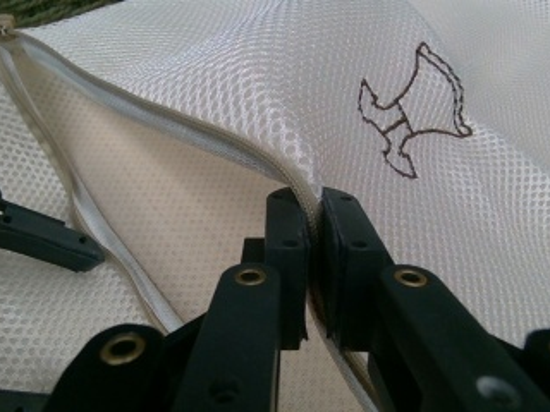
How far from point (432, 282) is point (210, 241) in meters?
0.12

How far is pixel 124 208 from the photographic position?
182mm

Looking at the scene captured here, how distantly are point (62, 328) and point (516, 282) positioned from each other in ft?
0.67

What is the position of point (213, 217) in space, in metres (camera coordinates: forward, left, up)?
(0.182, 0.030, -0.005)

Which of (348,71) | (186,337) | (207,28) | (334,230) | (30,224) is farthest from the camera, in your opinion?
(207,28)

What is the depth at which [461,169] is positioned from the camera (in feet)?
0.67

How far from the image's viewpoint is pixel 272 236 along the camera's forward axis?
0.08 meters

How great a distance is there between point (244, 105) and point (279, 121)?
0.52 inches

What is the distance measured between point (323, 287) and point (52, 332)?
4.88 inches

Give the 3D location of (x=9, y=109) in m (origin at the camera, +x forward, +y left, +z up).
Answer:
(0.193, 0.138, 0.051)

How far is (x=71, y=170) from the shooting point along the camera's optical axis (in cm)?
18.7

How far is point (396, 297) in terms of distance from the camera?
65 millimetres

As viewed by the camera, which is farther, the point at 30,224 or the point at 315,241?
the point at 30,224

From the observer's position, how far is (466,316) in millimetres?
60

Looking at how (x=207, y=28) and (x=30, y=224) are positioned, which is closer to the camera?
(x=30, y=224)

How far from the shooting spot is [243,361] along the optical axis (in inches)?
2.04

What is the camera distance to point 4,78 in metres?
0.20
